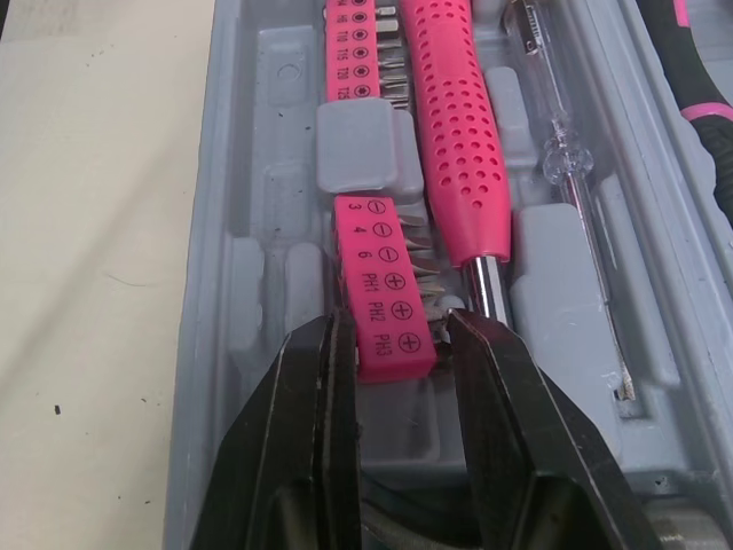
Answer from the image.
Say the depth of the spot at column 534, row 304.
A) 0.104 meters
B) 0.068 meters
C) 0.045 meters
D) 0.158 meters
Answer:
A)
Tell me how far into the scene the spot at column 712, row 392 sits, measured from the camera.
A) 0.053 meters
B) 0.092 meters
Answer:
B)
Is the spot at column 630, row 179 nearer to the point the photo was taken from than the spot at column 310, row 195?
A) No
B) Yes
Answer:
B)
distance the spot at column 534, row 304 and the pink bit strip at column 372, row 264
A) 0.102 meters
B) 0.063 meters
C) 0.164 meters
D) 0.039 meters
Answer:
D)
I want the depth gap: how far behind the spot at column 343, row 155 is the spot at column 278, row 128?
A) 0.024 meters
B) 0.013 meters
Answer:
A)
Estimate the camera's range to the pink bit strip at column 372, row 264.
A) 1.100 meters
B) 0.233 meters
C) 0.107 meters
D) 0.507 meters
Answer:
C)
0.1 meters: is the spot at column 467, row 382 farther than that from the camera?
A) Yes
B) No
Answer:
B)
